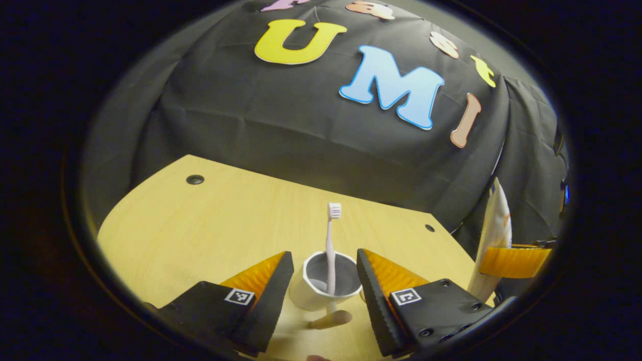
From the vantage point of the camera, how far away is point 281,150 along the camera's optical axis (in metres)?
0.557

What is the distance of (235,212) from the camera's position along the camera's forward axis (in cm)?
34.3

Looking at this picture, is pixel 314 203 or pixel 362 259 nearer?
pixel 362 259

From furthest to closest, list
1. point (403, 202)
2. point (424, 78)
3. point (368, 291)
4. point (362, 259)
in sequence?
point (403, 202) → point (424, 78) → point (362, 259) → point (368, 291)

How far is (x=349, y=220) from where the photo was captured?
1.578 ft

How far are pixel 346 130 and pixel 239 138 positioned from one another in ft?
1.270

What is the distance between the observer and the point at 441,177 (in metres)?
0.629

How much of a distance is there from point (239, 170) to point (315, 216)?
34.1 centimetres

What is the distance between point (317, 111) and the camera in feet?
1.645

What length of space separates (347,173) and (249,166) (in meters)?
0.374

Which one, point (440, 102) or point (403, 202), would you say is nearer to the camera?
point (440, 102)

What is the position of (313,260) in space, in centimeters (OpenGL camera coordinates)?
(-1.1, -12.5, -20.0)

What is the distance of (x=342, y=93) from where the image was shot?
47.1 cm

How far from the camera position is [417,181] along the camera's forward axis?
2.089 feet

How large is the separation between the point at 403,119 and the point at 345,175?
330mm

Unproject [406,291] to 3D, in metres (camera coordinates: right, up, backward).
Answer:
(0.046, -0.067, -0.058)

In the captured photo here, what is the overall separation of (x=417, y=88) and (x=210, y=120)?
0.784 meters

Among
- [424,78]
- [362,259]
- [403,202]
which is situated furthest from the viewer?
[403,202]

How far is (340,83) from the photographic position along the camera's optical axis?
454 millimetres

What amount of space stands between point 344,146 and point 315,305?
0.524 m

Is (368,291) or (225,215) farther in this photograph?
(225,215)

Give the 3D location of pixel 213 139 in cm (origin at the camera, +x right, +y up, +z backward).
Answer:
(-41.8, 18.1, -51.6)

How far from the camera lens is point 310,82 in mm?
448
